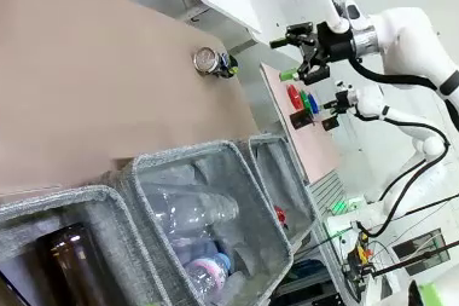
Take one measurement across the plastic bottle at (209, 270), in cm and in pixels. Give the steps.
Real span ≈ 4.6 cm
Edge pixels: (203, 257), (219, 289)
Span in the image = √((219 − 203)² + (289 − 257)²) = 36 px
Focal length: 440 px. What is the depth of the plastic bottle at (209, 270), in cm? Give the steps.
Distance from the camera = focal length × real span / span in the image = 440 × 4.6 / 36 = 56.2 cm
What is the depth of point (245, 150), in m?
0.781
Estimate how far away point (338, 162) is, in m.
3.105
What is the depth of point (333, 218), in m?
2.365
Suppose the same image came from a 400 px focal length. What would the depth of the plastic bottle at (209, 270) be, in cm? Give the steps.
Distance from the camera = focal length × real span / span in the image = 400 × 4.6 / 36 = 51.1 cm
